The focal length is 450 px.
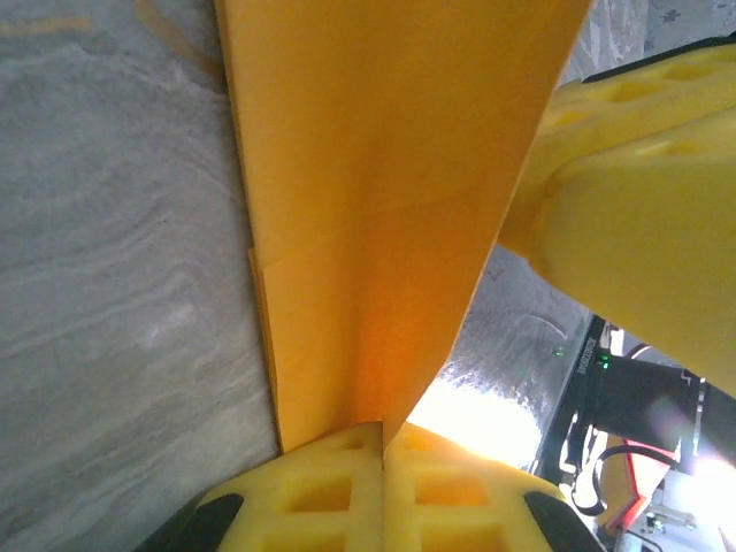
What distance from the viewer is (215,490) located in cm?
6.5

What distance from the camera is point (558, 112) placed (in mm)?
71

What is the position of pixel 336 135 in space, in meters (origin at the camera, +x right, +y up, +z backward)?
(-0.006, 0.022, -0.069)

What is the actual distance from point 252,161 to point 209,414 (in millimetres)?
37

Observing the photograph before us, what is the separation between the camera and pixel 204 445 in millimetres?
66

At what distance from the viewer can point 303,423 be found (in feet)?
0.264

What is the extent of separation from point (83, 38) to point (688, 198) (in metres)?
0.066

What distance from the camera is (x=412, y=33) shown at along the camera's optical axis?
0.067m

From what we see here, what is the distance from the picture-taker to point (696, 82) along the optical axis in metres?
0.068

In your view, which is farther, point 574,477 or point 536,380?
point 574,477

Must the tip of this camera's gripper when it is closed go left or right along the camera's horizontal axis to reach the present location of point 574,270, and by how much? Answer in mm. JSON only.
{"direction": "right", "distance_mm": 24}

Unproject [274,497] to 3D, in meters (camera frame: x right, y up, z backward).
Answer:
(-0.014, -0.032, -0.064)

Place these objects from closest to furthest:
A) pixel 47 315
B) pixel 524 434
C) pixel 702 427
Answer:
pixel 47 315 < pixel 524 434 < pixel 702 427

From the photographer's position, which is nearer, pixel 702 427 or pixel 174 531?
pixel 174 531

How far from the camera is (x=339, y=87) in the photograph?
0.067 m

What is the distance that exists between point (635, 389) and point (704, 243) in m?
0.333

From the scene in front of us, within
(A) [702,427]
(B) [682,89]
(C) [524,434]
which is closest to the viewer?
(B) [682,89]

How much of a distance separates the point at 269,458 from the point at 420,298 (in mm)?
38

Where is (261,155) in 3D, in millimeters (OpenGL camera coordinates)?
(-16, 17, -64)

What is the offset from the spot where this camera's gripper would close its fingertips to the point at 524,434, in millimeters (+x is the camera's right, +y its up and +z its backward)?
(78, -47, -141)

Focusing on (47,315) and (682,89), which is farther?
(682,89)

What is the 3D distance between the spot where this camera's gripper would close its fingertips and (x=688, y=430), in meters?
0.312

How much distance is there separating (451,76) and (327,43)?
0.74 inches

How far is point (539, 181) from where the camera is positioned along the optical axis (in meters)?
0.061

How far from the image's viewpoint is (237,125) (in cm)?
6.2

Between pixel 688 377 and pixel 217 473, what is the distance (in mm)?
360

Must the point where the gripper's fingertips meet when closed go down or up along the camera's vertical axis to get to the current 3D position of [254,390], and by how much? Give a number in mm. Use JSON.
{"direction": "up", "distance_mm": 17}
